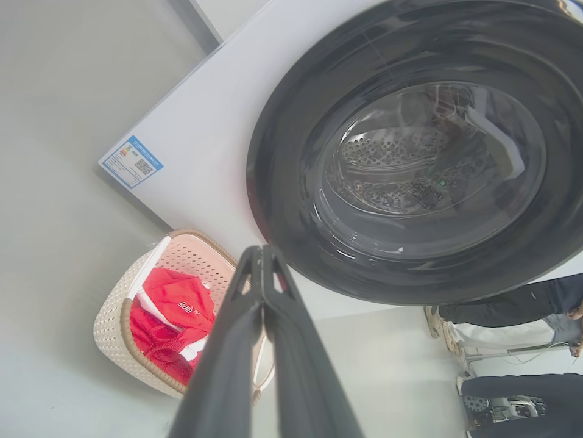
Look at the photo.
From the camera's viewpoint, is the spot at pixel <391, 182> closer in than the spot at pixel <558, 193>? No.
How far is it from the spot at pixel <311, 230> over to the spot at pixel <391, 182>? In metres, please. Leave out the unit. 0.147
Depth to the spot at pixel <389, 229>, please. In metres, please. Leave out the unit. 0.515
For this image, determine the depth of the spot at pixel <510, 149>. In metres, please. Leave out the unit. 0.403
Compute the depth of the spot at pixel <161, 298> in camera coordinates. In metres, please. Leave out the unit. 0.508
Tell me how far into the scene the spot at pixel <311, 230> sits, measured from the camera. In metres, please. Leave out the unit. 0.504
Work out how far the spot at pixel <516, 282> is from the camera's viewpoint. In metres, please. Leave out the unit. 0.451
